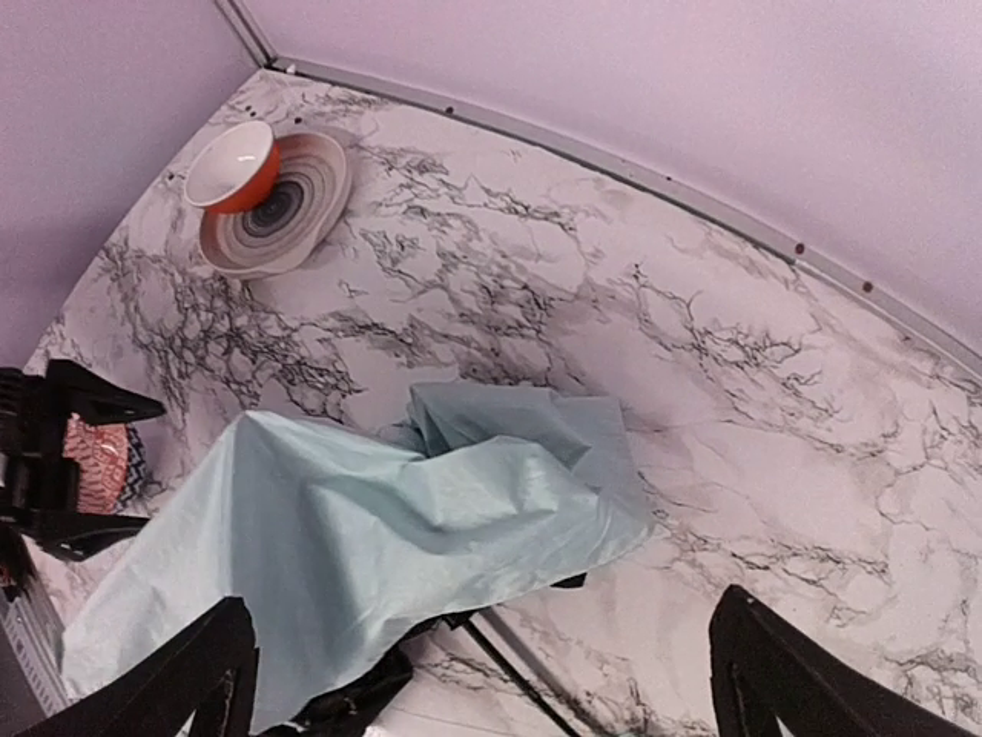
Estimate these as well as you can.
Cutting a strip off one side of this photo to lose the marble at (806, 446) but keep the thin black shaft at (468, 628), which side should I cut, right or left?
Answer: Right.
Is the statement 'the marble at (806, 446) is to the left of the gripper, as the camera sees it' false or true?
Answer: False.
Scanning the photo from top to bottom, do you reach the thin black shaft at (468, 628) before the marble at (806, 446)?
Answer: No.
